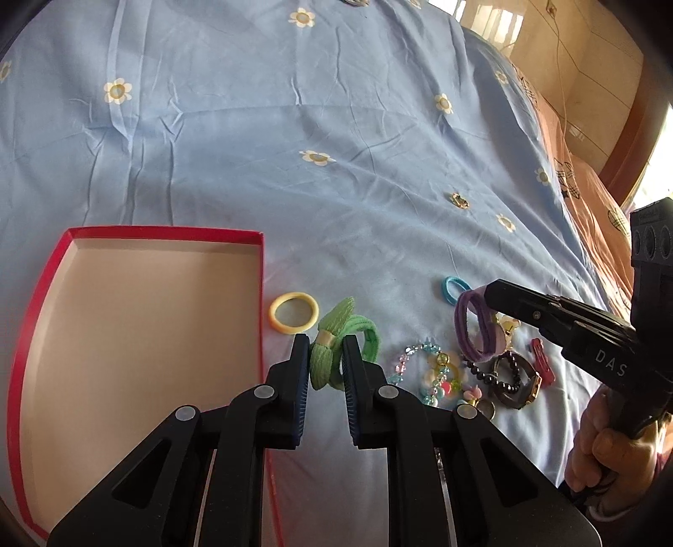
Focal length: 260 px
### Range to the point at (418, 111)? Give it in inches.
16.2

### What's the depth of the watch at pixel (515, 378) in this frame? Give it in inches.
7.4

### How far does the point at (503, 419) lie from the point of view of this shot? Give it in inches.
6.4

### How far off is the point at (165, 134) from whoever took this picture? Give it in inches.
11.0

### Is the point at (221, 244) farther from the camera than the point at (280, 146), or is it the other way around?
point at (280, 146)

### am i right that the point at (358, 115) is further from camera than the point at (127, 329)
Reply YES or NO.
YES

### Find the distance between the point at (503, 419) and the watch at pixel (515, 378). Give it in inches.
1.8

